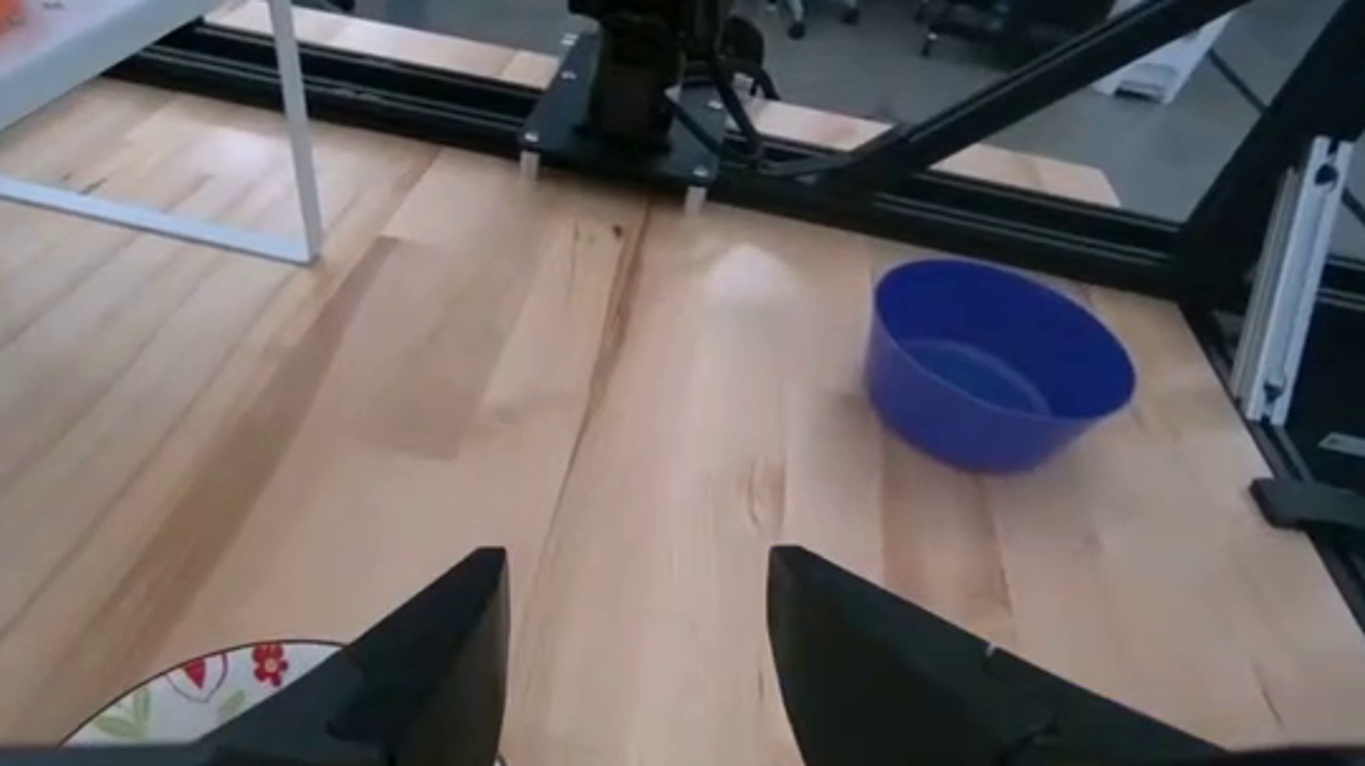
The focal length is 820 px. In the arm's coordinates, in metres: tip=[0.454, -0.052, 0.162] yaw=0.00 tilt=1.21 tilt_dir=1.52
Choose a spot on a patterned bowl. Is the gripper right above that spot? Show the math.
Patterned bowl: pixel (206, 691)
Where the gripper would land: below the picture
Error right in the picture ≈ -0.090 m
Error up in the picture ≈ 0.047 m
Picture right, in the arm's axes = (cos(yaw), sin(yaw)) = (cos(0.00), sin(0.00)) = (1.000, 0.000)
Picture up, in the arm's axes = (-sin(yaw), cos(yaw)) = (0.000, 1.000)
Move = error right · picture right + error up · picture up = -0.090 · (1.000, 0.000) + 0.047 · (0.000, 1.000) = (-0.090, 0.047) m
Target = tip + move = (0.454, -0.052) + (-0.090, 0.047) = (0.364, -0.005) m
Distance to move = √((-0.090)² + 0.047²) = 0.102 m
Lined up (within 0.02 m)? 0.102 ≥ 0.02, so no
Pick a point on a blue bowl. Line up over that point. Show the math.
Blue bowl: pixel (999, 367)
Where the gripper would land: below the picture
Error right in the picture ≈ 0.233 m
Error up in the picture ≈ 0.281 m
Picture right, in the arm's axes = (cos(yaw), sin(yaw)) = (cos(0.00), sin(0.00)) = (1.000, 0.000)
Picture up, in the arm's axes = (-sin(yaw), cos(yaw)) = (0.000, 1.000)
Move = error right · picture right + error up · picture up = 0.233 · (1.000, 0.000) + 0.281 · (0.000, 1.000) = (0.233, 0.281) m
Target = tip + move = (0.454, -0.052) + (0.233, 0.281) = (0.687, 0.229) m
Distance to move = √(0.233² + 0.281²) = 0.365 m
Already lined up (within 0.02 m)? 0.365 ≥ 0.02, so no
